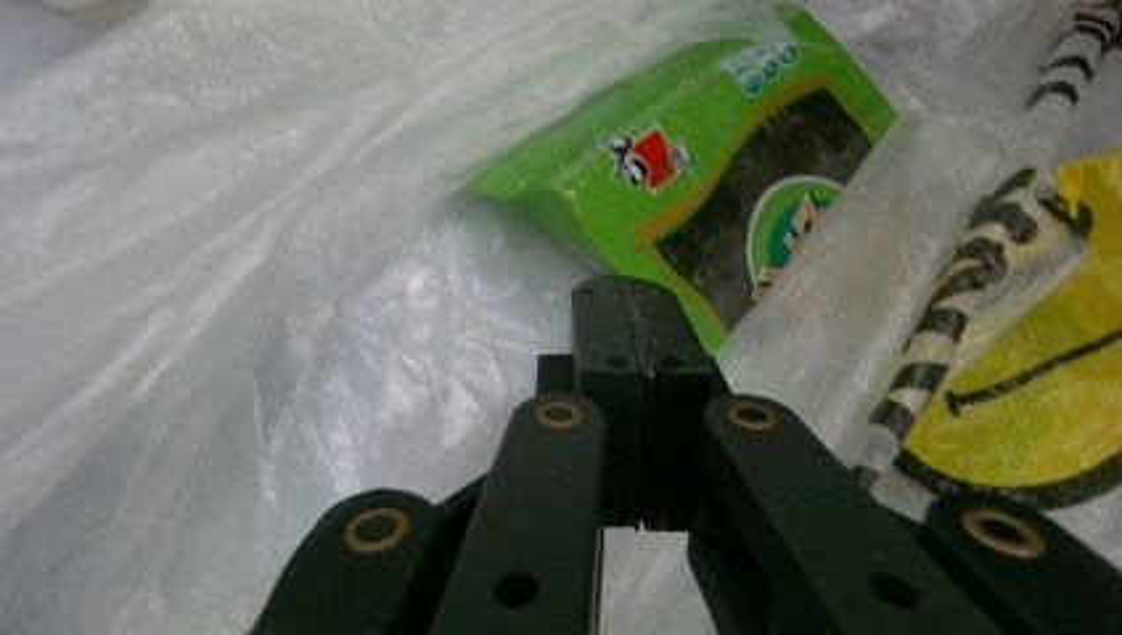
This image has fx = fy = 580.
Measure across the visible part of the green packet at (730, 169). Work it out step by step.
Actual size: about 6.1 cm
Opposite edges: (618, 85), (811, 229)
Apparent size = sqrt((811 - 618)^2 + (229 - 85)^2) = 241 px
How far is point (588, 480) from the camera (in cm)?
6.3
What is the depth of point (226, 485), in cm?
10.5
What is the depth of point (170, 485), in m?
0.102
